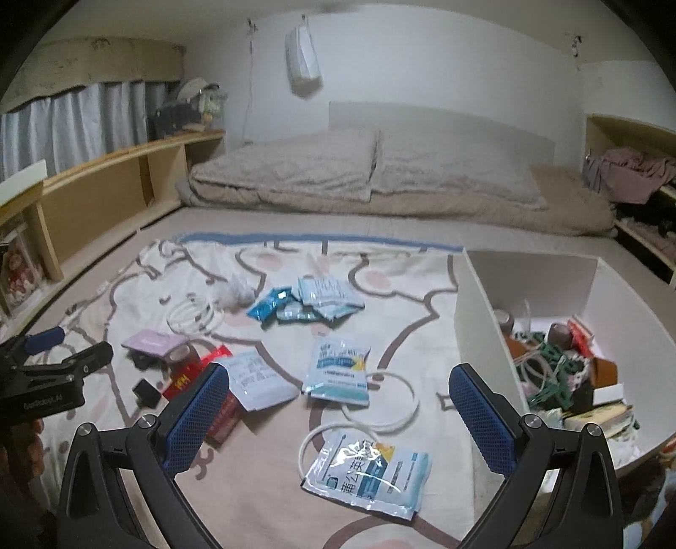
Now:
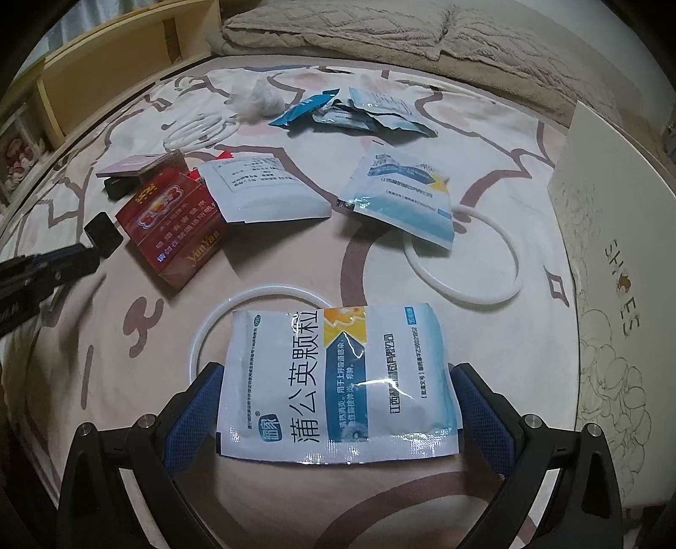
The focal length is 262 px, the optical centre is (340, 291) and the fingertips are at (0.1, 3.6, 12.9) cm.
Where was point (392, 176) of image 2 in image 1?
[330, 368]
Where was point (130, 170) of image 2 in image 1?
[155, 352]
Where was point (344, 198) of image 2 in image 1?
[304, 389]
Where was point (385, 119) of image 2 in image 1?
[325, 310]
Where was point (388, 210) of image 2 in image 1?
[329, 392]
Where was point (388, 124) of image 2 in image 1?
[327, 315]
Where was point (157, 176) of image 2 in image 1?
[186, 369]
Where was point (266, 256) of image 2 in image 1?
[268, 422]
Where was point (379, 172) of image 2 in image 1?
[322, 364]
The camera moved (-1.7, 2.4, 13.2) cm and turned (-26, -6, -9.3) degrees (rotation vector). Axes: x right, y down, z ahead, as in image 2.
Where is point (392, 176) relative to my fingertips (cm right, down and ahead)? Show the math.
In image 1: (330, 368)
Lens distortion: too large to triangulate
Depth by eye ≈ 14.8 cm
Right of the camera ≈ 3.2 cm
Down from the camera ≈ -7.1 cm
Offset = (right, down, depth) - fingertips = (3.2, -7.1, 14.8) - (0.1, 3.6, 12.9) = (3.1, -10.7, 1.9) cm
Is that point where the fingertips would close? no
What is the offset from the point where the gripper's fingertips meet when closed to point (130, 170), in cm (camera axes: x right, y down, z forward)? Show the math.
In image 1: (155, 352)
Lens distortion: too large to triangulate
Depth by eye ≈ 16.3 cm
Right of the camera ≈ -19.4 cm
Down from the camera ≈ -11.2 cm
Offset = (right, down, depth) - fingertips = (-19.4, -11.2, 16.3) - (0.1, 3.6, 12.9) = (-19.5, -14.8, 3.4) cm
Is that point where the fingertips would close? no
